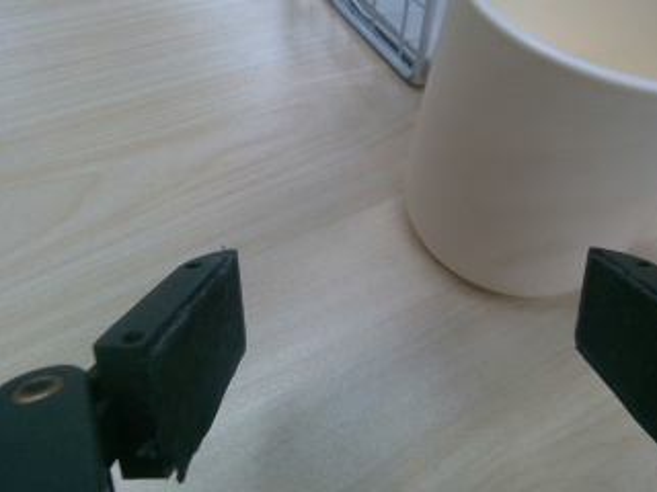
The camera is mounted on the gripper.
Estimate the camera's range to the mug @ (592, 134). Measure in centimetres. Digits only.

9.0

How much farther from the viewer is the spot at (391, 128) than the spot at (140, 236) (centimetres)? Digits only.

3.3

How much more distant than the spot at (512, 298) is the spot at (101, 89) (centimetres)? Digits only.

5.8

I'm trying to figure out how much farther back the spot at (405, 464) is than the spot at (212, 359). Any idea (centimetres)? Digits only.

4.2

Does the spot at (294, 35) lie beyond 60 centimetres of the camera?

No.

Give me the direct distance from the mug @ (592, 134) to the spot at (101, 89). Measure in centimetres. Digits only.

20.8

